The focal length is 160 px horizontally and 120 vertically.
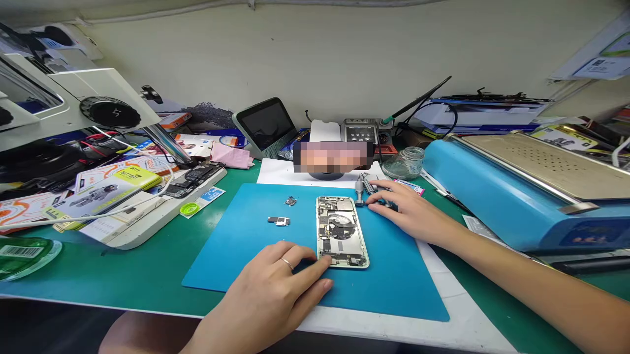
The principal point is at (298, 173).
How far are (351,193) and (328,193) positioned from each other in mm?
46

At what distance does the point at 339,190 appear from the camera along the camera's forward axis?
1.066 feet

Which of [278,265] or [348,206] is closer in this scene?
[278,265]

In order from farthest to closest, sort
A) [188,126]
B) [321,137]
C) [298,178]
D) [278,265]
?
[188,126]
[321,137]
[298,178]
[278,265]

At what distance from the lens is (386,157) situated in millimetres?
382

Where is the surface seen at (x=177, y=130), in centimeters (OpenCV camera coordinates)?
(-38.6, -18.2, 49.7)

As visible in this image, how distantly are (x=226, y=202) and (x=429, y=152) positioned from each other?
0.46 m

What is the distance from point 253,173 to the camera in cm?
39.1

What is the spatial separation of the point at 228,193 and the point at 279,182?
116mm

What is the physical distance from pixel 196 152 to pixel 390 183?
461mm

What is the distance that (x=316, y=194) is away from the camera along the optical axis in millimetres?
321

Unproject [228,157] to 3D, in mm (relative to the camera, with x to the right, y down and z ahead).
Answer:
(-176, -54, 393)

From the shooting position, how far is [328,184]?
345 mm

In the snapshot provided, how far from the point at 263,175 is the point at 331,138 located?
0.22 m

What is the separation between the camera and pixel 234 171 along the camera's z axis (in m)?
0.40

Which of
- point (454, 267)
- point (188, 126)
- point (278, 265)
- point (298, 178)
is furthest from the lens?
point (188, 126)

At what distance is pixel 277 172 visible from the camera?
0.37 metres

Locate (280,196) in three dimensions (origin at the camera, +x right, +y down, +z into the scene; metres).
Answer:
(-0.037, 0.065, 0.321)

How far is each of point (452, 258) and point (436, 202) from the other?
0.13 meters

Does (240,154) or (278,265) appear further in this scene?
(240,154)

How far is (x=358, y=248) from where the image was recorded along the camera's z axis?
0.765ft

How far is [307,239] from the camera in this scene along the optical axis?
24.4 cm

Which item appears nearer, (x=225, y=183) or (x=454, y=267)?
(x=454, y=267)
